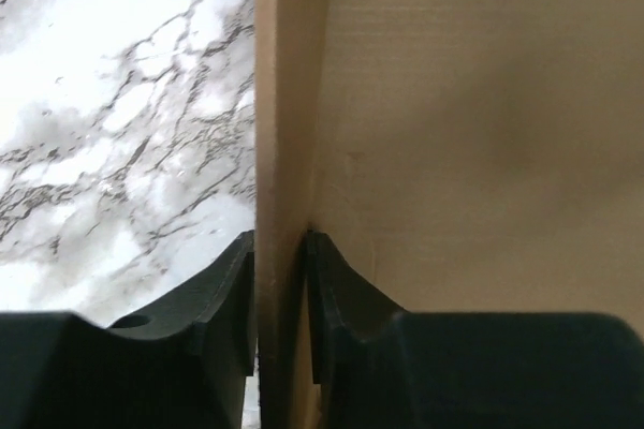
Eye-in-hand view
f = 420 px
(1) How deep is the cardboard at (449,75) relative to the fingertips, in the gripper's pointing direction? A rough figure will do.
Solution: 0.03 m
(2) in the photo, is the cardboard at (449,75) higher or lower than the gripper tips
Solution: higher
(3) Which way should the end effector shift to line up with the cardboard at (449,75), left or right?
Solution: right
